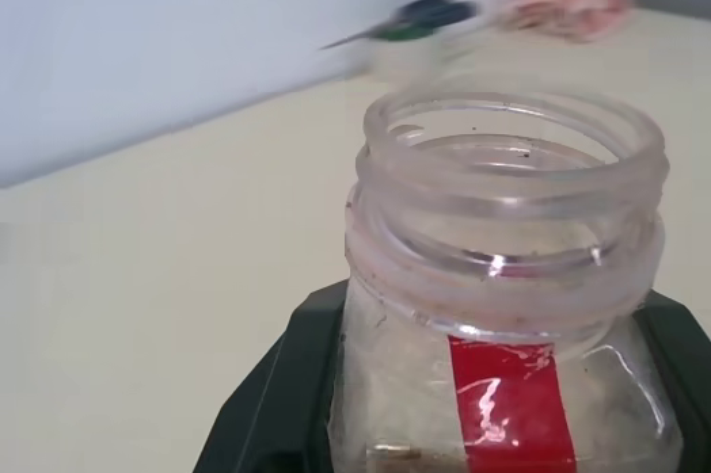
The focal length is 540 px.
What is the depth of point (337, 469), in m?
0.063
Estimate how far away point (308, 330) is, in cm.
7.2
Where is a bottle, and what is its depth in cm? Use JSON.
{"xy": [460, 461], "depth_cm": 6.0}
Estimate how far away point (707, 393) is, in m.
0.064
